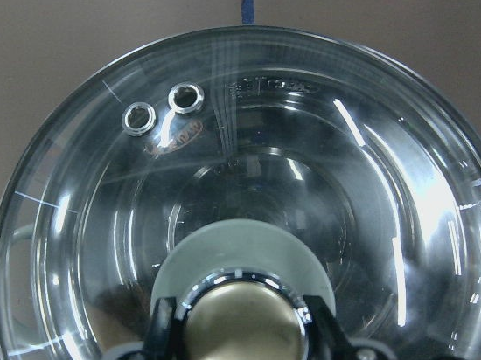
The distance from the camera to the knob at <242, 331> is 14 cm.
